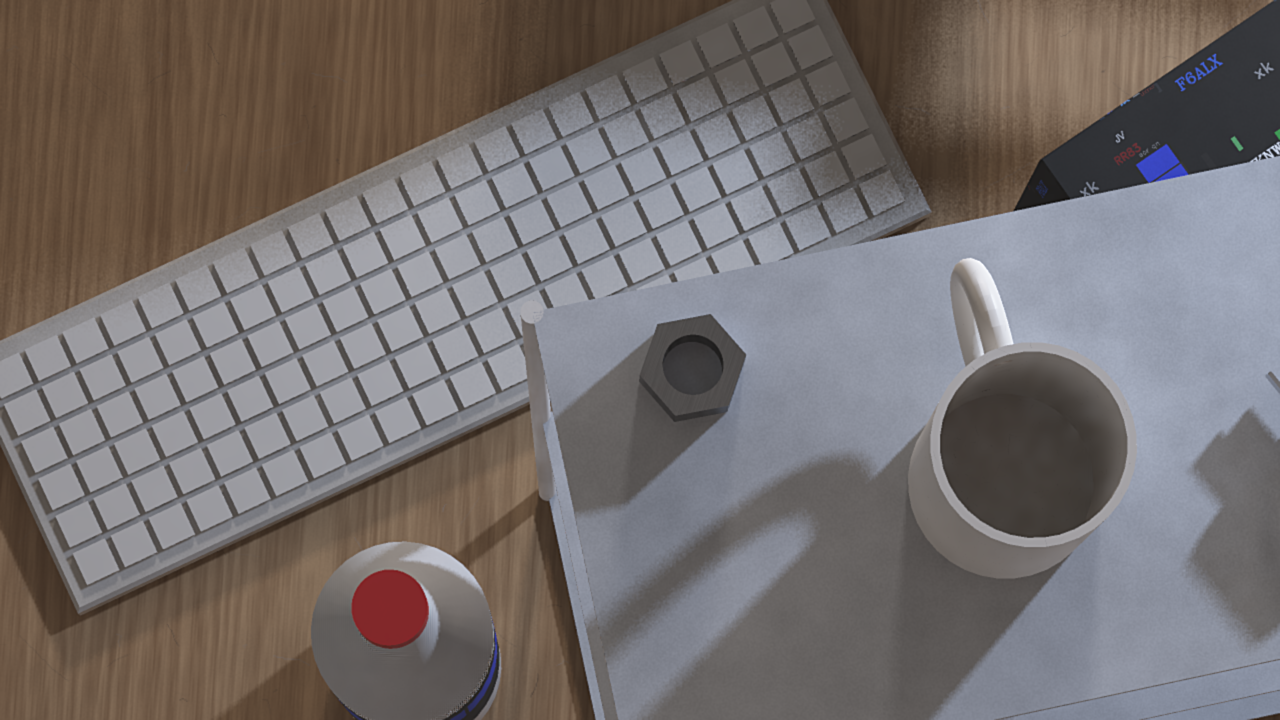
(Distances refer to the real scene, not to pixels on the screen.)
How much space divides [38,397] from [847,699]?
64.9 cm

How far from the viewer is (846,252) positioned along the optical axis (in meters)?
1.57

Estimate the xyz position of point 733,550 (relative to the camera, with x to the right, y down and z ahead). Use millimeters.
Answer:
(32, 65, 1551)

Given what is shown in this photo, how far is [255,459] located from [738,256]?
0.24 metres

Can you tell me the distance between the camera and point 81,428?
208.1 centimetres

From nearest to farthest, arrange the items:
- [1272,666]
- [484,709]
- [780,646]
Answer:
1. [780,646]
2. [1272,666]
3. [484,709]

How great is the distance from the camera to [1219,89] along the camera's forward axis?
1.91m

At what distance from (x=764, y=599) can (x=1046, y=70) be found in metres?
0.64

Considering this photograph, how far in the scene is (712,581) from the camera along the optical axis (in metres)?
1.55

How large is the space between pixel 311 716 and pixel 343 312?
18.6cm

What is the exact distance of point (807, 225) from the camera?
209.8 centimetres

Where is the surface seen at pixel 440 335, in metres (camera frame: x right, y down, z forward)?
(-0.092, -0.011, 2.092)

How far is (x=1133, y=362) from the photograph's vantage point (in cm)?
156.1

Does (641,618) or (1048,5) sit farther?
(1048,5)

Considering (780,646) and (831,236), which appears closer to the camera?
(780,646)

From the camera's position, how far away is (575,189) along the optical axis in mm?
2100

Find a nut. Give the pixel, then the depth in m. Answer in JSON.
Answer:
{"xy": [708, 337], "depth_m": 1.544}

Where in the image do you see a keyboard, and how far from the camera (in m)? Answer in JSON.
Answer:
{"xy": [432, 288], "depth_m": 2.095}

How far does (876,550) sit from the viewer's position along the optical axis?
61.06 inches
